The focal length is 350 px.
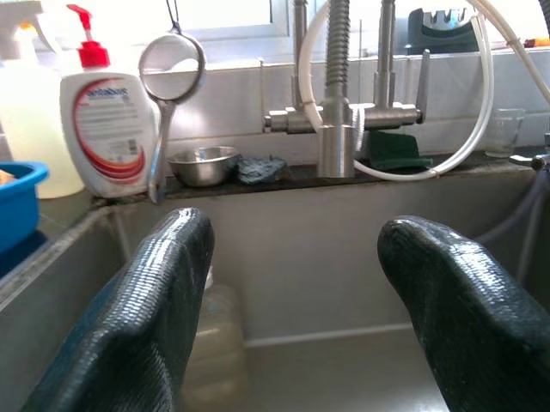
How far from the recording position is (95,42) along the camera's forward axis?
1.148ft

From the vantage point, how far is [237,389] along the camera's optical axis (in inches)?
15.94

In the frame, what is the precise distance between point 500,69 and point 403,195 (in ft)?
0.628

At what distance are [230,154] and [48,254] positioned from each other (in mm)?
202

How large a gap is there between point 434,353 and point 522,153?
0.460 m

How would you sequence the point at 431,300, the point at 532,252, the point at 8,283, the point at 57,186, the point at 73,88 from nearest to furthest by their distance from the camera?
the point at 431,300, the point at 8,283, the point at 73,88, the point at 57,186, the point at 532,252

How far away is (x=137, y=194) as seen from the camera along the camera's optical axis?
386mm

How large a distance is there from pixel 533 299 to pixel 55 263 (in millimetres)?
304

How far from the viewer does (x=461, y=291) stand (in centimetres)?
6.5

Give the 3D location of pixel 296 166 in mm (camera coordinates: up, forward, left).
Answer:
(47, 423, -24)

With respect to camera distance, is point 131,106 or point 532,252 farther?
point 532,252

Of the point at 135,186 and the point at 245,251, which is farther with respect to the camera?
the point at 245,251

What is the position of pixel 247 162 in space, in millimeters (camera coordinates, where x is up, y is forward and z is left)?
(49, 407, 35)

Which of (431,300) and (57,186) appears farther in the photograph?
(57,186)

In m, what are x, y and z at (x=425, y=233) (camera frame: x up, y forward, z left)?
(-0.007, 0.082, -0.036)

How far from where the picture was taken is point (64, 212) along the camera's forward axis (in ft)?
1.146

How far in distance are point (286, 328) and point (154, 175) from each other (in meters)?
0.265

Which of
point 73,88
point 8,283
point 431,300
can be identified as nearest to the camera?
point 431,300

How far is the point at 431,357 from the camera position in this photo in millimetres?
77

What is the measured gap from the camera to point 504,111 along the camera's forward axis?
16.41 inches

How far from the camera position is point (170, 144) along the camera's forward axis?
0.411 metres

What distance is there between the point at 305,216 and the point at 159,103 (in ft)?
0.686

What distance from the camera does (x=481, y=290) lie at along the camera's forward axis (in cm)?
6.2
